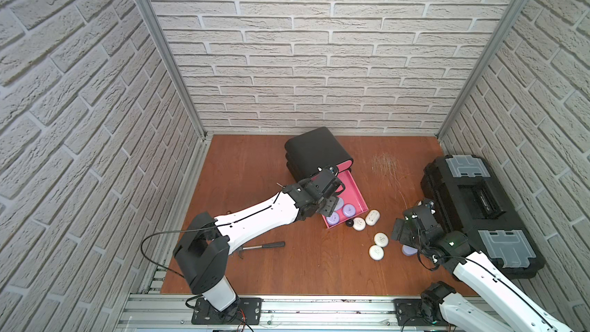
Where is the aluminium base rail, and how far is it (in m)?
(338, 322), 0.745 m
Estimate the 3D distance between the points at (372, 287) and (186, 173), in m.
0.897
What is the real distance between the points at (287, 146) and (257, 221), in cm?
49.9
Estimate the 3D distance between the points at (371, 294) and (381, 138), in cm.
71.0
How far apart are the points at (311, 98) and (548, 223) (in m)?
0.898
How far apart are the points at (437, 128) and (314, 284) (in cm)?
94.0
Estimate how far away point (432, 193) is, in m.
0.906
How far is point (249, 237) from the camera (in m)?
0.494
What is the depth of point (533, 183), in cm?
74.7
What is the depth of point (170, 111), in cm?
99.7
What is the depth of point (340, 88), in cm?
107.8
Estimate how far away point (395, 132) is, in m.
1.269
